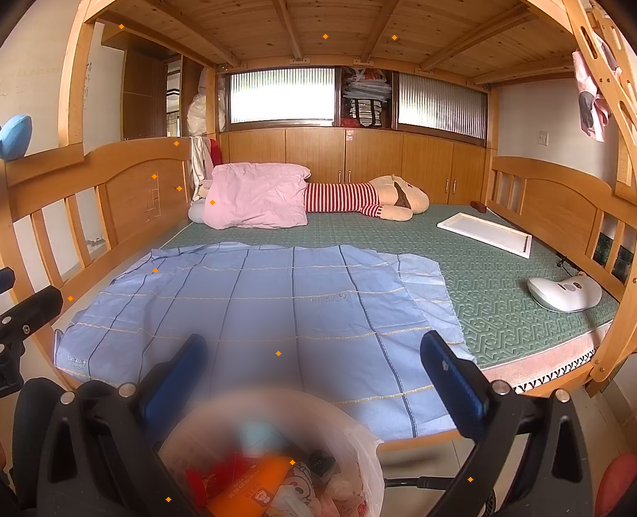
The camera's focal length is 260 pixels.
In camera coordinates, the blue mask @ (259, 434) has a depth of 30.0 centimetres.
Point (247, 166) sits 131.5 centimetres from the camera.
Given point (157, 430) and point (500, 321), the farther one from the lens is point (500, 321).
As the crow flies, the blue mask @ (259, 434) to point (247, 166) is 130.9 centimetres.
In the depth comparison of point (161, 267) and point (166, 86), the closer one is point (161, 267).
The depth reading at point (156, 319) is 52.1 centimetres.
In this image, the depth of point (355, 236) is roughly 103.2 centimetres.
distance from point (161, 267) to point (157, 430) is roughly 85.3 centimetres
